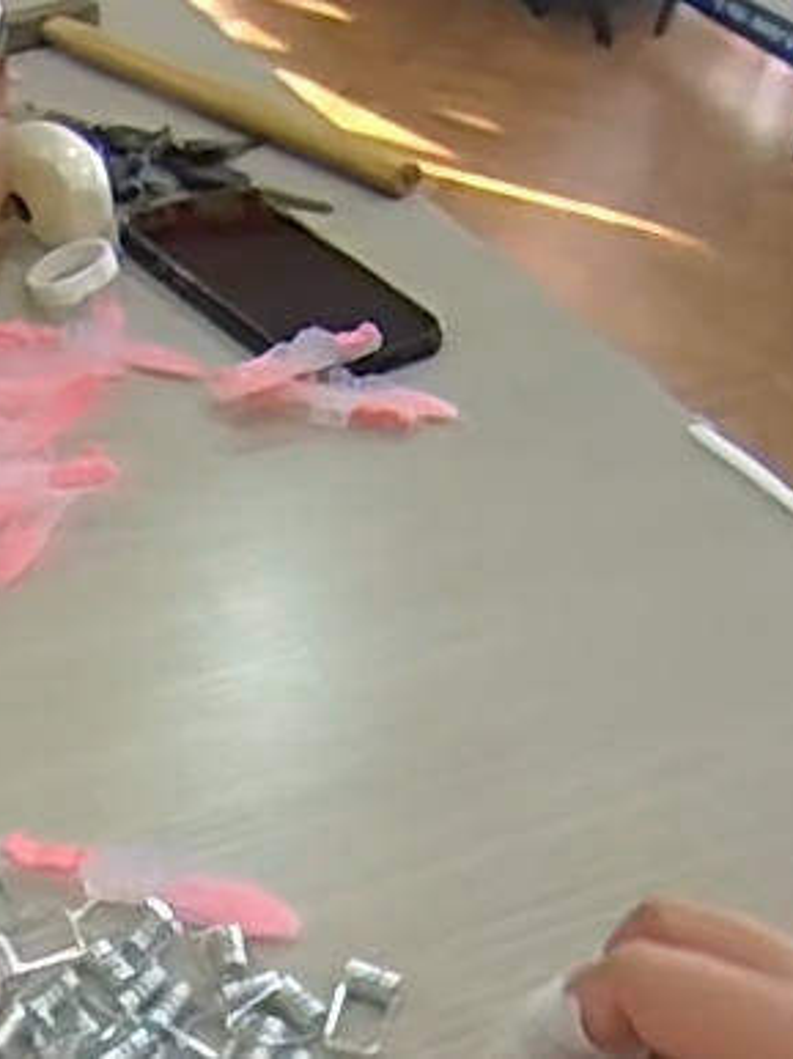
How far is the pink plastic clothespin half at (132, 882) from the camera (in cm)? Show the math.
Edge pixels: (0, 847), (302, 922)
Actual size ~ 8.0 cm
Apparent size = sqrt((302 - 0)**2 + (922 - 847)**2) = 311 px
Focal length ~ 1550 px
Depth = focal length * actual size / apparent size = 1550 * 8.0 / 311 = 39.9 cm
